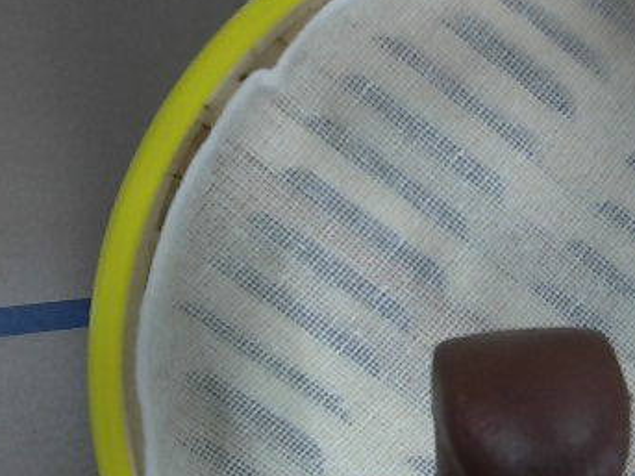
depth reading for the spot at pixel (352, 175): 21.5 cm
depth reading for the spot at pixel (197, 141): 18.9 cm
depth reading for the spot at pixel (545, 175): 21.7 cm
depth reading for the spot at pixel (86, 50): 29.7 cm
depth reading for the spot at pixel (189, 367): 21.1 cm
